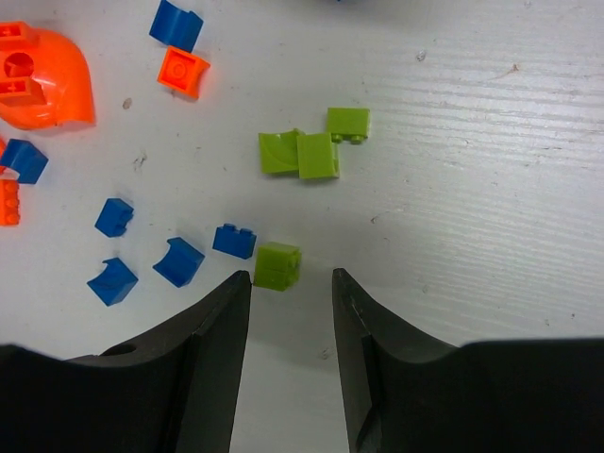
Input: Which side of the small orange lego at (181, 71), right or left from the camera's view, is nearer to the green brick at (317, 153) for a hand to reach in?
Output: right
Input: Which side of the photo, bottom or top, should a crop start from so that the blue brick at (238, 243) disappears before the green brick at (317, 153)?
Output: bottom
Input: Which way would a fan aimed from the small orange lego at (181, 71) at the lime green lego at (277, 263) push the air, right or left as seen by the camera?
Output: right
